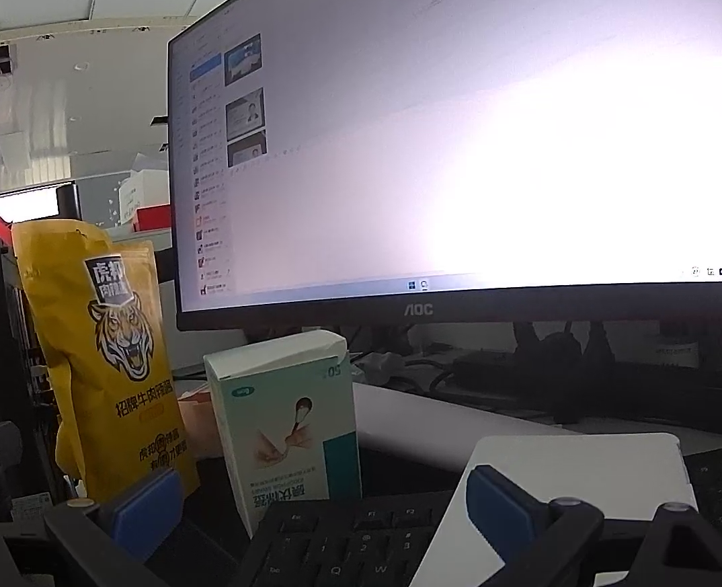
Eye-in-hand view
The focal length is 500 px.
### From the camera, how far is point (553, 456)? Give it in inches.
Approximately 8.0 in

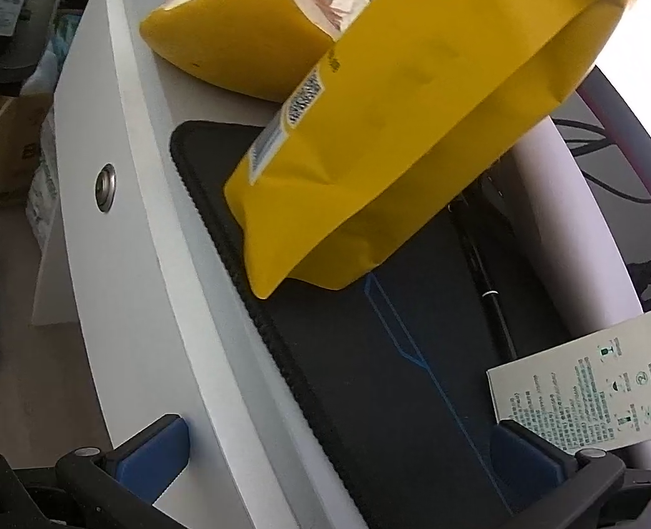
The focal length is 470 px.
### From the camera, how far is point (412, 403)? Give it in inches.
Approximately 6.3 in

